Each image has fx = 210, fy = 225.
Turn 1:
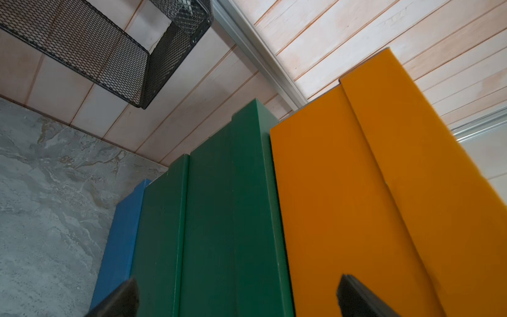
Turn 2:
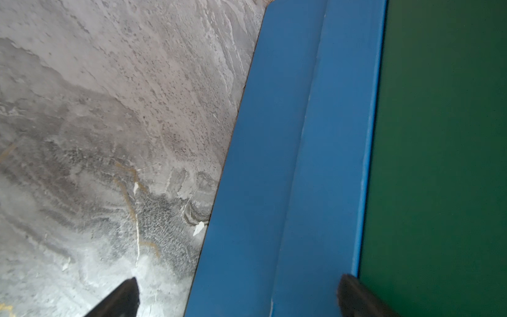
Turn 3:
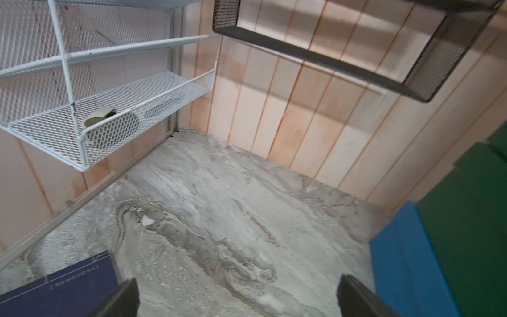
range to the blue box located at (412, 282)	29 centimetres.
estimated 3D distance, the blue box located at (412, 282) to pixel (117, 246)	42 centimetres.
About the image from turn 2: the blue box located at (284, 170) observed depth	15 centimetres.
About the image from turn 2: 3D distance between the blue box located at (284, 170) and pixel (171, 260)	11 centimetres.
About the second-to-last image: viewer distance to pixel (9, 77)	9 centimetres.
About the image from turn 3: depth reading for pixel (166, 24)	42 centimetres.
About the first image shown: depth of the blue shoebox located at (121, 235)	33 centimetres.
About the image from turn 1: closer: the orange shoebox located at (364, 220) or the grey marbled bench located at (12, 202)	The orange shoebox.
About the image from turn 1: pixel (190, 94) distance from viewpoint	42 centimetres.
